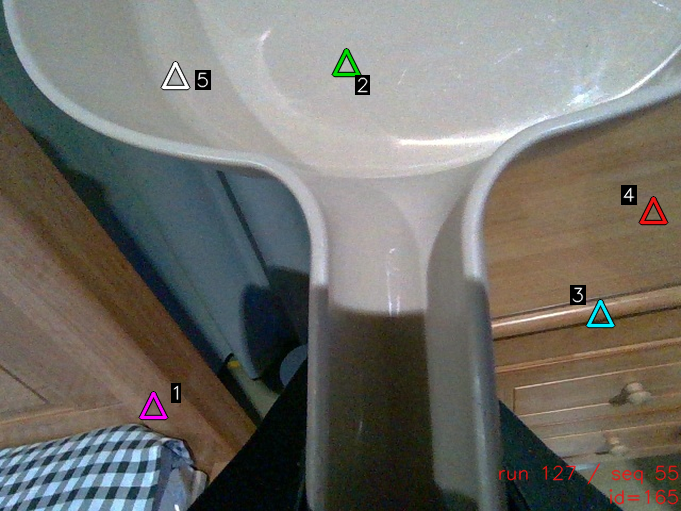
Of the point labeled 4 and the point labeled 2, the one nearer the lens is the point labeled 2.
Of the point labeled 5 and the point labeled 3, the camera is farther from the point labeled 3.
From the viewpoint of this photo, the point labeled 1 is 423 mm away.
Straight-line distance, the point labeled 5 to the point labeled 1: 359 mm.
